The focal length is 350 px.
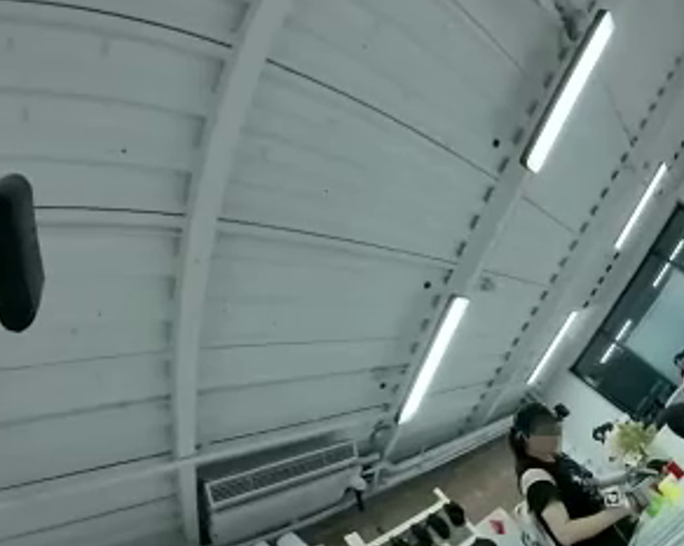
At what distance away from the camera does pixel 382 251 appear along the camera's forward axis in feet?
7.949

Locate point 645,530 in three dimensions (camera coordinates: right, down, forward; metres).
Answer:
(1.087, 0.928, 0.744)

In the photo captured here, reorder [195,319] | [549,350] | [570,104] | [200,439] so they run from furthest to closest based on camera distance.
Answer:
[549,350] → [200,439] → [570,104] → [195,319]

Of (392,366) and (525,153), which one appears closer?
(525,153)

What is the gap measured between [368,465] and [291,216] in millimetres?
2516

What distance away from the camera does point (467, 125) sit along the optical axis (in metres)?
2.232

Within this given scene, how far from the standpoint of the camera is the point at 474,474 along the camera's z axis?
12.153 ft

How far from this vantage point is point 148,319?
1.837m

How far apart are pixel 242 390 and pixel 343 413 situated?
41.55 inches

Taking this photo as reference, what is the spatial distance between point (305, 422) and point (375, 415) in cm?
77.0

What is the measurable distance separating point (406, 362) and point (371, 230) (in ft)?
4.627

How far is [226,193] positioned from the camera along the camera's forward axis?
70.76 inches

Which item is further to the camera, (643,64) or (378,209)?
(643,64)

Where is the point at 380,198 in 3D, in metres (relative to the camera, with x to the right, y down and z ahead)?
(0.220, -0.456, 2.222)

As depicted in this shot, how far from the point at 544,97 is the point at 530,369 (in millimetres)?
3434

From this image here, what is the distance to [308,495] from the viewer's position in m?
2.747

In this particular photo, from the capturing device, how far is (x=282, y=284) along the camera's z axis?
2165 mm

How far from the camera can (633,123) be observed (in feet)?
10.038

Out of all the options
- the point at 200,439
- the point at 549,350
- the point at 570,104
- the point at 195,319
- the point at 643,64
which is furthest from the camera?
the point at 549,350

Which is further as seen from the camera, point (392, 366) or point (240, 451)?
point (392, 366)

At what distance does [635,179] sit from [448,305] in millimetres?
3234

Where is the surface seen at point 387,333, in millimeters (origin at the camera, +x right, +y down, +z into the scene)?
(352, 479, 2830)

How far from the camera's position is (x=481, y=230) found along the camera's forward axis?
8.666 feet
